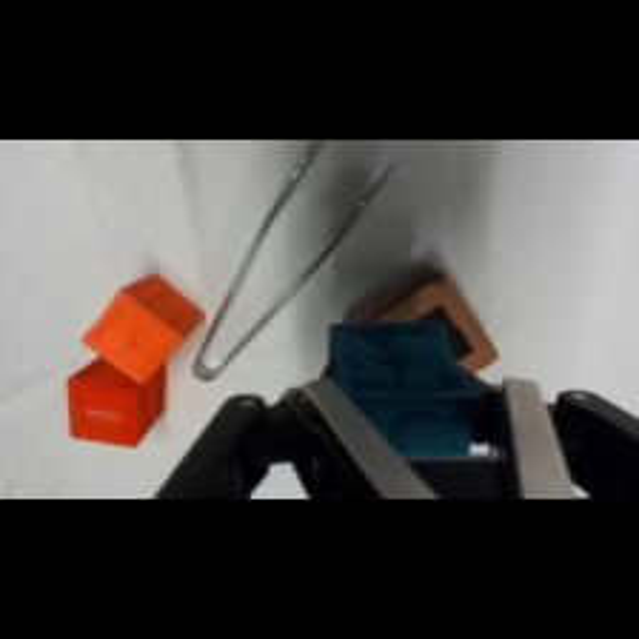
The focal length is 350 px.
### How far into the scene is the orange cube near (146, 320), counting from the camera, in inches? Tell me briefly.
The orange cube near (146, 320) is at a depth of 10 inches.

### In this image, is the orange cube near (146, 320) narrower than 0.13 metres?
yes

